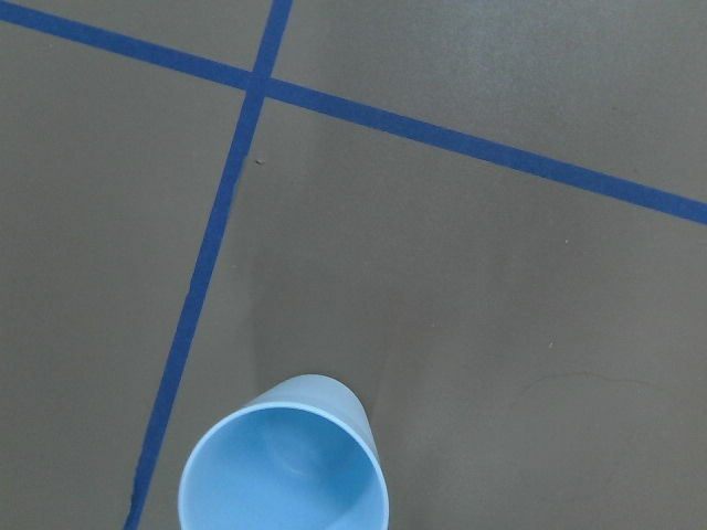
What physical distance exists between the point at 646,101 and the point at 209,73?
220mm

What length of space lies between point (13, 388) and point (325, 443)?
0.564 ft

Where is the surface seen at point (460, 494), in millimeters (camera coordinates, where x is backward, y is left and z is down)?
(-264, -55, 120)

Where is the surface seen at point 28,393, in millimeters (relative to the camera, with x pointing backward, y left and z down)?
(-275, 176, 71)

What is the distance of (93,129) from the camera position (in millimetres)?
267

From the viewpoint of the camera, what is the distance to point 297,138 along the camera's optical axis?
0.26m

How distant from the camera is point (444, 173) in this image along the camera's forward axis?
0.26 metres

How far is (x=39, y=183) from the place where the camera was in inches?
10.61

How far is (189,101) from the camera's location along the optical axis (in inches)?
10.36

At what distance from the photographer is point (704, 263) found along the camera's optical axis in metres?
0.25

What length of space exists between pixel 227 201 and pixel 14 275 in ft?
0.40

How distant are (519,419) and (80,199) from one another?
0.26 m

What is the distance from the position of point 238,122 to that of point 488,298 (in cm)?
15.7

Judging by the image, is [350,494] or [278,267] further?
[278,267]

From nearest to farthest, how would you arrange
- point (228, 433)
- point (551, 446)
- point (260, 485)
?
point (228, 433) → point (260, 485) → point (551, 446)

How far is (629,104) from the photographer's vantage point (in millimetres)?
251

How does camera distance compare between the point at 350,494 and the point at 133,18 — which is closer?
the point at 350,494

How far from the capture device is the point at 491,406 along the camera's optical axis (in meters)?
0.26

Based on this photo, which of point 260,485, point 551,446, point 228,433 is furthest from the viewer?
point 551,446

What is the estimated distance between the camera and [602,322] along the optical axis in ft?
0.84

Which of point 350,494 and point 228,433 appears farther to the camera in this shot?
point 350,494

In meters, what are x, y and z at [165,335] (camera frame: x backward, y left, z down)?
(-0.269, 0.099, 0.038)

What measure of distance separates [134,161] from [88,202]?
33 mm
